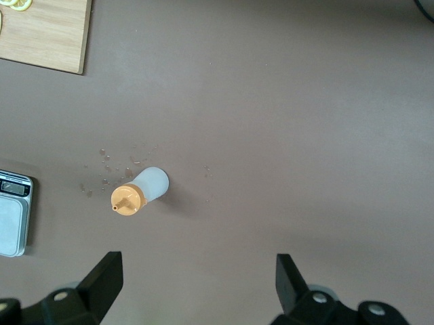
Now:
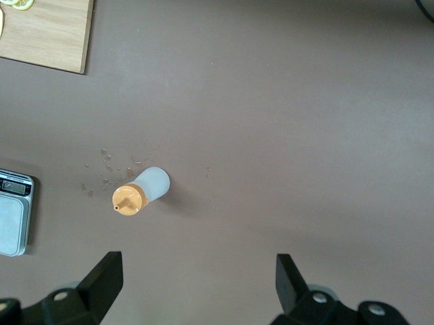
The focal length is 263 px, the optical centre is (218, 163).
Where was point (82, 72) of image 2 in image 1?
[80, 73]
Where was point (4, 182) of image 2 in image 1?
[3, 183]
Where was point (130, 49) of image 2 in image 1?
[128, 49]
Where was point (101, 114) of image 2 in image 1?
[100, 115]
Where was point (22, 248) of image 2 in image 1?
[22, 248]
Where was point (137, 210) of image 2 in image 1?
[136, 210]
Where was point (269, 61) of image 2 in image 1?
[267, 61]
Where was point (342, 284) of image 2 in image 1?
[341, 283]
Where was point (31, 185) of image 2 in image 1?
[30, 186]
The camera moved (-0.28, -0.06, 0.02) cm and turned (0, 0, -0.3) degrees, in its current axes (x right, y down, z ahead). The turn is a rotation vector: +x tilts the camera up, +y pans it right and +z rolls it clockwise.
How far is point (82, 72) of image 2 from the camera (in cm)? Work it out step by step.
Same point in image 1: (80, 73)
Lens distortion: small
With the camera's turn undone = (80, 73) rotated by (0, 0, 0.3) degrees = (80, 72)
Disparity in x = 80 - 82 = -2 px, too small to triangulate
Depth by eye ≈ 58.0 cm
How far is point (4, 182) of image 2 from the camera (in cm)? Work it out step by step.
Same point in image 1: (3, 183)
Lens distortion: small
With the camera's turn undone = (3, 183) rotated by (0, 0, 0.3) degrees = (3, 182)
Disparity in x = 3 - 4 = -1 px, too small to triangulate
Depth by eye ≈ 61.1 cm
